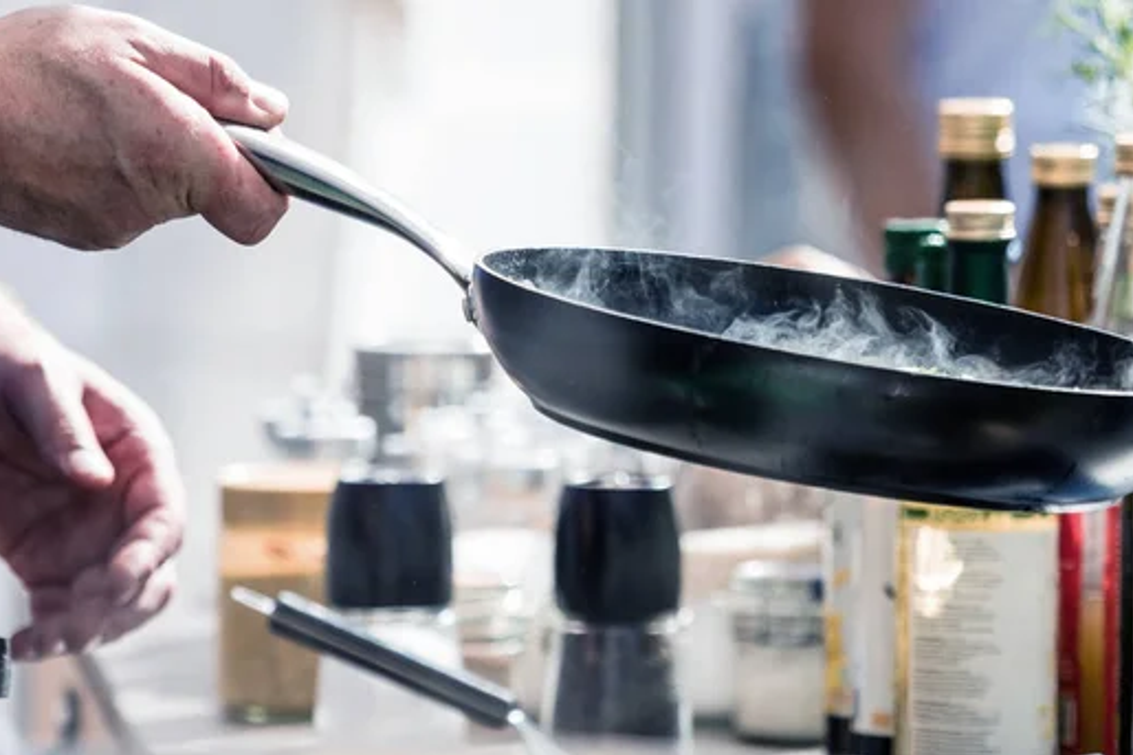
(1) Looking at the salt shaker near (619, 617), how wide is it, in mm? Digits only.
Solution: 60
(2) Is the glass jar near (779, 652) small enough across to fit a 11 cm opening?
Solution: Yes.
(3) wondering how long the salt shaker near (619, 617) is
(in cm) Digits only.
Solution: 13.0
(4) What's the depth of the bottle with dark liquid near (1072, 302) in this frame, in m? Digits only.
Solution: 1.684
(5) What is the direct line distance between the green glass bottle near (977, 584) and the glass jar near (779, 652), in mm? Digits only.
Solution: 223
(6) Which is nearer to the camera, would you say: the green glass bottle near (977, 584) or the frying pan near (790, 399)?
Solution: frying pan
